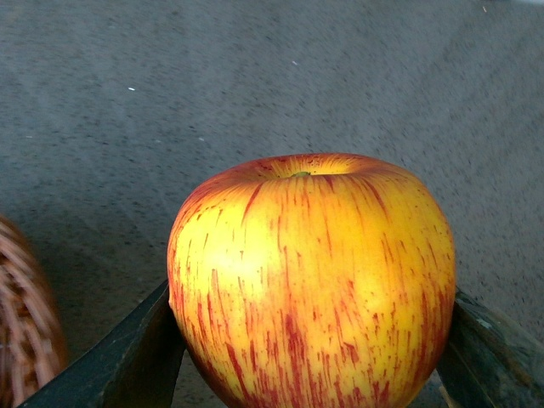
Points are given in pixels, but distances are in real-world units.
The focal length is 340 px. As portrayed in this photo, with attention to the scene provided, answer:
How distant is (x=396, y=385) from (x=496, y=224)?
9.65 inches

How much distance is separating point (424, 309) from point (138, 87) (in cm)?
28.1

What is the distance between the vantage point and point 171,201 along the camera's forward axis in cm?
23.8

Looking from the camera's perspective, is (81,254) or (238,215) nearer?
(238,215)

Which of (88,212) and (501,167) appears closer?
(88,212)

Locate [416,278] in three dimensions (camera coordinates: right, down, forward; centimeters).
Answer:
(2.8, 1.4, 6.6)

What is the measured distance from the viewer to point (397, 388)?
0.068 m

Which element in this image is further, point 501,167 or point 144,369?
point 501,167

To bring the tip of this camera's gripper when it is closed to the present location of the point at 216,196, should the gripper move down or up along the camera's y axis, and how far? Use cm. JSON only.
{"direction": "up", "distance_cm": 2.4}

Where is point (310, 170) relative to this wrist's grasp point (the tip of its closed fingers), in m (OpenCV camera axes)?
(0.003, -0.033, -0.002)

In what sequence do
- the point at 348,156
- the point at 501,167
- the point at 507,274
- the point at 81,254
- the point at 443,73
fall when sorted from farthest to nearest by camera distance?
the point at 443,73 → the point at 501,167 → the point at 507,274 → the point at 81,254 → the point at 348,156

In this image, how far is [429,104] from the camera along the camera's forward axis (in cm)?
30.1

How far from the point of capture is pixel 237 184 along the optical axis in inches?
3.16

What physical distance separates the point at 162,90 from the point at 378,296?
10.58 inches

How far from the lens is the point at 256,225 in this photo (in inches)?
2.64

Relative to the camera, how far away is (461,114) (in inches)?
11.81

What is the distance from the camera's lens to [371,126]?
286mm

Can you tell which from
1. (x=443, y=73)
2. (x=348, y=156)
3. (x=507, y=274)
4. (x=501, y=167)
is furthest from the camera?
(x=443, y=73)

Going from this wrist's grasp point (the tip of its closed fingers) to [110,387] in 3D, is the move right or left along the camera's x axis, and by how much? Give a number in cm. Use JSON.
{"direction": "left", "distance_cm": 3.7}

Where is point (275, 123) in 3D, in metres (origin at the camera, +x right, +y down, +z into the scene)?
(0.004, -0.069, 0.278)

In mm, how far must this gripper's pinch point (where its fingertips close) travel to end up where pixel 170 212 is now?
156

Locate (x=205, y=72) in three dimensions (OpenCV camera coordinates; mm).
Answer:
(-57, -117, 292)

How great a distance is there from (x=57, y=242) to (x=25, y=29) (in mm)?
208

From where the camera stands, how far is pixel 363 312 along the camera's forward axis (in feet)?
0.204

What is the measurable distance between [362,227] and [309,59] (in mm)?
282

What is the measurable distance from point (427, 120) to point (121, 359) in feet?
0.989

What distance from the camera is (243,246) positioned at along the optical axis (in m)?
0.066
